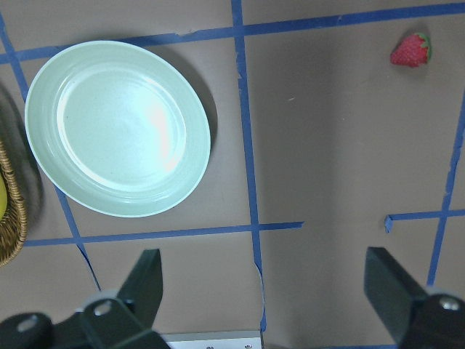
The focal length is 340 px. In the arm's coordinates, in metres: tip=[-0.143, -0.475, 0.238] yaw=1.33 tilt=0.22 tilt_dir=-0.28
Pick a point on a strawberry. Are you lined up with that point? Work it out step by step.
Strawberry: pixel (412, 54)
Where the gripper would land: (254, 119)
Offset right in the picture ~ 0.147 m
Offset up in the picture ~ 0.068 m
Picture right, in the arm's axes = (cos(yaw), sin(yaw)) = (cos(1.33), sin(1.33)) = (0.238, 0.971)
Picture up, in the arm's axes = (-sin(yaw), cos(yaw)) = (-0.971, 0.238)
Move = offset right * picture right + offset up * picture up = 0.147 * (0.238, 0.971) + 0.068 * (-0.971, 0.238) = (-0.031, 0.159) m
Goal = tip + move = (-0.143, -0.475) + (-0.031, 0.159) = (-0.174, -0.316) m
Distance to move = sqrt((-0.031)**2 + 0.159**2) = 0.162 m
Lined up (within 0.02 m)? 0.162 >= 0.02, so no
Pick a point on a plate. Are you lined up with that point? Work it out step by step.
Plate: pixel (118, 131)
Where the gripper would land: (254, 119)
Offset right in the picture ~ -0.151 m
Offset up in the picture ~ -0.009 m
Picture right, in the arm's axes = (cos(yaw), sin(yaw)) = (cos(1.33), sin(1.33)) = (0.238, 0.971)
Picture up, in the arm's axes = (-sin(yaw), cos(yaw)) = (-0.971, 0.238)
Move = offset right * picture right + offset up * picture up = -0.151 * (0.238, 0.971) + (-0.009) * (-0.971, 0.238) = (-0.027, -0.149) m
Goal = tip + move = (-0.143, -0.475) + (-0.027, -0.149) = (-0.170, -0.624) m
Distance to move = sqrt((-0.027)**2 + (-0.149)**2) = 0.151 m
Lined up (within 0.02 m)? 0.151 >= 0.02, so no
